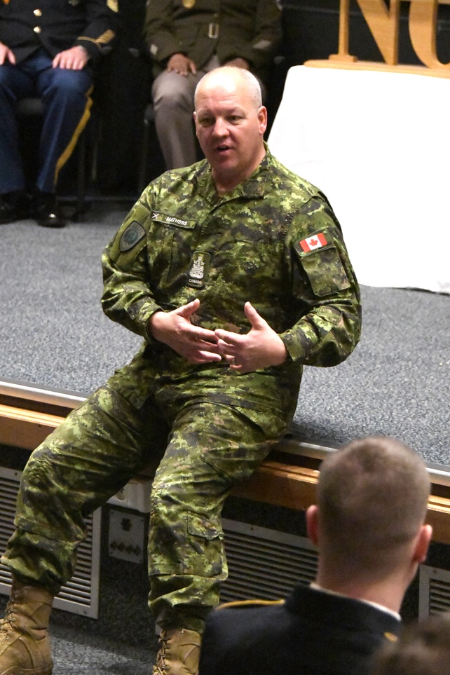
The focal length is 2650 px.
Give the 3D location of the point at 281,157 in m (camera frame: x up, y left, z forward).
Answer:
(0.56, -0.18, 8.26)

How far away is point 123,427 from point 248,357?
521 millimetres

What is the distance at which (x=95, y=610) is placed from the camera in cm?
529

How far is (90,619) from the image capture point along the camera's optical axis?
533 centimetres

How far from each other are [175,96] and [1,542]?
385 cm

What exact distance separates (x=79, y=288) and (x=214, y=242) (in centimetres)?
272

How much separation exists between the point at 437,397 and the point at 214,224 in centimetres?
99

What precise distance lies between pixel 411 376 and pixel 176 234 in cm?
121

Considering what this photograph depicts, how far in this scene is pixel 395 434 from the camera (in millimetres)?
5090

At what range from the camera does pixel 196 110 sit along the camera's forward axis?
15.7 feet

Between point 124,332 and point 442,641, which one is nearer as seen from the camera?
point 442,641

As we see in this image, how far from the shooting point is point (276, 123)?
824 cm

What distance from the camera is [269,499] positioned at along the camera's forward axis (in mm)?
4725

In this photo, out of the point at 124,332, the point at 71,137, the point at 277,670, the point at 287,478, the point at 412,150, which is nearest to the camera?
the point at 277,670

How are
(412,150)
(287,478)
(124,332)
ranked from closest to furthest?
(287,478) → (124,332) → (412,150)

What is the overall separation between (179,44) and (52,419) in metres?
4.48

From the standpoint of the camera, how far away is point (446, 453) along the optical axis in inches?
191

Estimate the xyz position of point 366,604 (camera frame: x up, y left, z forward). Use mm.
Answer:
(-268, -142, 2658)

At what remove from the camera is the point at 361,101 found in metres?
8.00

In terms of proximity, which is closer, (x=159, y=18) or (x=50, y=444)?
(x=50, y=444)

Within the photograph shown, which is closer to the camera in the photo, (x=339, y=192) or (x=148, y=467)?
(x=148, y=467)

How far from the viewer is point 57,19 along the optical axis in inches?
387

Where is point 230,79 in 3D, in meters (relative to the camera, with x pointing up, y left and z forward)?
(0.46, -0.01, 4.69)
